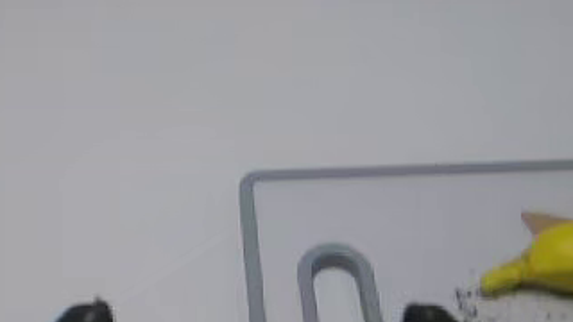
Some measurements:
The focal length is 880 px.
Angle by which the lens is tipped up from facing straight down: 45°
